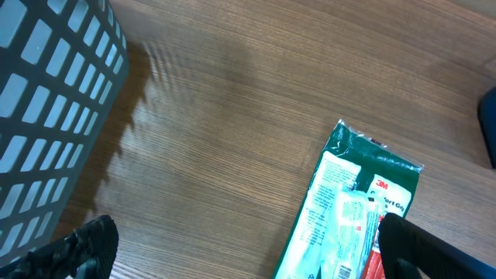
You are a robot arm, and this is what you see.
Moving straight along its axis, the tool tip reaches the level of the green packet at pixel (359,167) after 20 cm.
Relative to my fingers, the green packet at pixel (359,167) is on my right.
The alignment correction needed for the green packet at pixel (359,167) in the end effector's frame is 14 cm to the right and 10 cm down.
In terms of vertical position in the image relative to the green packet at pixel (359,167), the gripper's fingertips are further down.
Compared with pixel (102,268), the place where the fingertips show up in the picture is higher.
